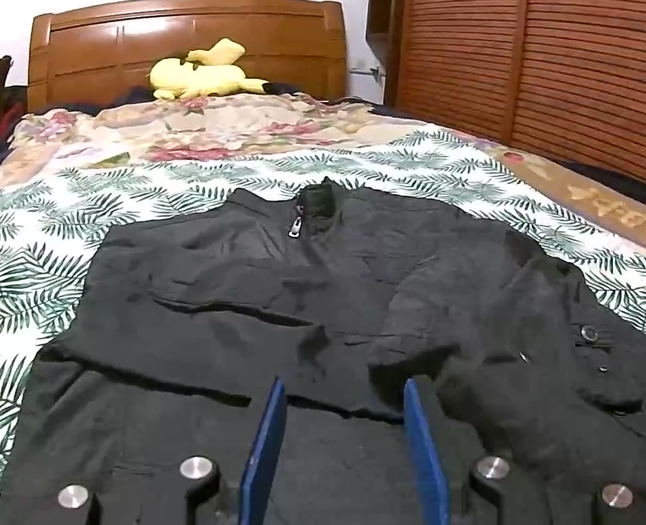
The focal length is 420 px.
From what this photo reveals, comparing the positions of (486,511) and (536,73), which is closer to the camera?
(486,511)

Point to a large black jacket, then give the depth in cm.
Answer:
(227, 303), 34.5 cm

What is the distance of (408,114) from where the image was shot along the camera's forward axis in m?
1.518

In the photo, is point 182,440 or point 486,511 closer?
point 486,511

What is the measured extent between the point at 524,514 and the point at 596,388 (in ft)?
0.797

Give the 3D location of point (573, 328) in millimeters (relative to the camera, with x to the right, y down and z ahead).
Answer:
(209, 54, 305)

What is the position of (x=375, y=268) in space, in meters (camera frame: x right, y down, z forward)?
(0.055, 0.006, 0.436)

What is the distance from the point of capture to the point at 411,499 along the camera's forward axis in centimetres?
18.9

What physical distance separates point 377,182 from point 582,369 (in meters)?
0.549

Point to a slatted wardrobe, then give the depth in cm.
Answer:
(592, 15), 75.8 cm

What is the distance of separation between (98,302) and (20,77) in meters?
1.755

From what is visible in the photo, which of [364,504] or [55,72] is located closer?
[364,504]

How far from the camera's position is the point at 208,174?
30.87 inches

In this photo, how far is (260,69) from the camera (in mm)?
1719

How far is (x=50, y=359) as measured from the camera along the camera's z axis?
269 mm

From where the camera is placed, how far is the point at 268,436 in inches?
3.53

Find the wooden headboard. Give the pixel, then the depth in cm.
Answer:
[186,36], 156.7 cm

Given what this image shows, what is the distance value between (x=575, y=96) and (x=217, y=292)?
3.323 ft

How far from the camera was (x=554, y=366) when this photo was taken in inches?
10.01

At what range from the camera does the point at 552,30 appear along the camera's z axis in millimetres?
893

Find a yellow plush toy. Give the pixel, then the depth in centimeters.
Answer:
(203, 73), 150.8 centimeters
